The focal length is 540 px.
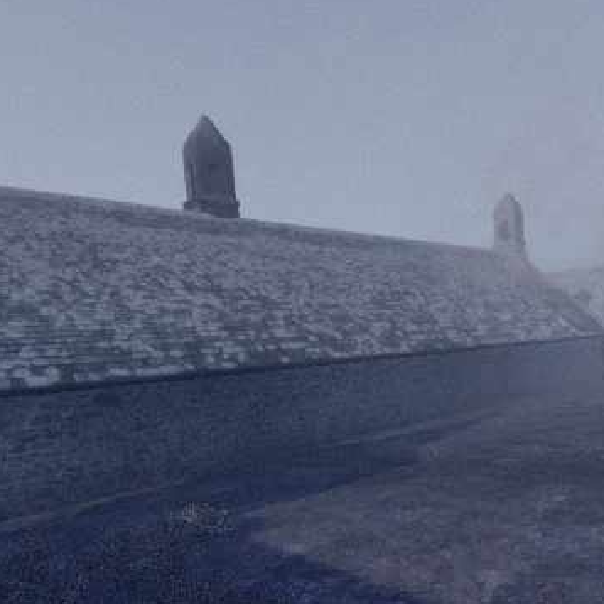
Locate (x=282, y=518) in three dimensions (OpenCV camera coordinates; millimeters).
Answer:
(-379, 4288, 10198)

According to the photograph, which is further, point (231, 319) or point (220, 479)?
point (231, 319)

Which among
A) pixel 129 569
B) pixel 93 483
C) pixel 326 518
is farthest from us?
pixel 93 483

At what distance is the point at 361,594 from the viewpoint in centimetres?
654

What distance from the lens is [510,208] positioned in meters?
37.5

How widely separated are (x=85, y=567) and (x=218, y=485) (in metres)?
5.81

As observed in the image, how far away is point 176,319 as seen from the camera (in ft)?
55.3

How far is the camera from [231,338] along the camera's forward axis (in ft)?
56.1

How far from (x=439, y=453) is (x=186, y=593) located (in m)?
10.1

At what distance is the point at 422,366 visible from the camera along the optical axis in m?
21.3

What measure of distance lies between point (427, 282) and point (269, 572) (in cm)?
2146

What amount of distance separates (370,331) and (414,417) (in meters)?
3.84

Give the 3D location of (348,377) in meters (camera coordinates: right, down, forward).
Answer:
(1.68, 2.72, 18.77)

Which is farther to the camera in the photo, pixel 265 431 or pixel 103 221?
pixel 103 221

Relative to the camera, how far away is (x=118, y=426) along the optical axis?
1394 centimetres

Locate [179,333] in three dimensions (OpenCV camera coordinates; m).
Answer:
(-3.47, 1.05, 16.38)

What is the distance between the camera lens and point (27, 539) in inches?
379

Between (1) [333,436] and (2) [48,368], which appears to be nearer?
(2) [48,368]

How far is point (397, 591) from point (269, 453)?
10211 mm

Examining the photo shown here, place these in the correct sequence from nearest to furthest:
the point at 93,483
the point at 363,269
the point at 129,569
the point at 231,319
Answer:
the point at 129,569
the point at 93,483
the point at 231,319
the point at 363,269

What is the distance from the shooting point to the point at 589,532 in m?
7.70

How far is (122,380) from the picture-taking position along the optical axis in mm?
13983

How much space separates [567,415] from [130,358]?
1558cm
